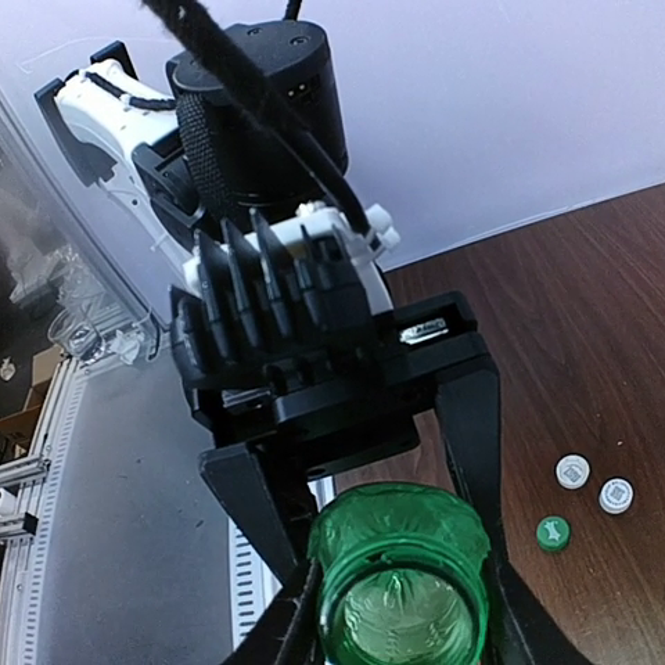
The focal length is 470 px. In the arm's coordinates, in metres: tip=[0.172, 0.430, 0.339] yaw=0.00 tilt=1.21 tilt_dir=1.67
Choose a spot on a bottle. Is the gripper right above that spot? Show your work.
Bottle: at (402, 547)
Spot straight below the gripper: (402, 581)
Offset right in the image ≈ 0.004 m
Offset up in the image ≈ 0.002 m
Image right, in the arm's axes = (cos(yaw), sin(yaw)) = (cos(0.00), sin(0.00)) = (1.000, 0.000)
Image up, in the arm's axes = (-sin(yaw), cos(yaw)) = (0.000, 1.000)
Move = offset right × image right + offset up × image up = 0.004 × (1.000, 0.000) + 0.002 × (0.000, 1.000) = (0.004, 0.002) m
New position = tip + move = (0.172, 0.430) + (0.004, 0.002) = (0.176, 0.432) m
Distance to move = √(0.004² + 0.002²) = 0.004 m
Lined up (within 0.02 m)? 0.004 < 0.02, so yes
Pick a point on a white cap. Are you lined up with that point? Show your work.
White cap: at (617, 495)
Spot straight below the gripper: (402, 581)
Offset right in the image ≈ 0.117 m
Offset up in the image ≈ 0.130 m
Image right, in the arm's axes = (cos(yaw), sin(yaw)) = (cos(0.00), sin(0.00)) = (1.000, 0.000)
Image up, in the arm's axes = (-sin(yaw), cos(yaw)) = (0.000, 1.000)
Move = offset right × image right + offset up × image up = 0.117 × (1.000, 0.000) + 0.130 × (0.000, 1.000) = (0.117, 0.130) m
New position = tip + move = (0.172, 0.430) + (0.117, 0.130) = (0.289, 0.560) m
Distance to move = √(0.117² + 0.130²) = 0.175 m
Lined up (within 0.02 m)? 0.175 ≥ 0.02, so no
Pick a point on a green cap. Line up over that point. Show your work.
Green cap: at (552, 532)
Spot straight below the gripper: (402, 581)
Offset right in the image ≈ 0.052 m
Offset up in the image ≈ 0.108 m
Image right, in the arm's axes = (cos(yaw), sin(yaw)) = (cos(0.00), sin(0.00)) = (1.000, 0.000)
Image up, in the arm's axes = (-sin(yaw), cos(yaw)) = (0.000, 1.000)
Move = offset right × image right + offset up × image up = 0.052 × (1.000, 0.000) + 0.108 × (0.000, 1.000) = (0.052, 0.108) m
New position = tip + move = (0.172, 0.430) + (0.052, 0.108) = (0.224, 0.538) m
Distance to move = √(0.052² + 0.108²) = 0.120 m
Lined up to begin with (within 0.02 m)? 0.120 ≥ 0.02, so no
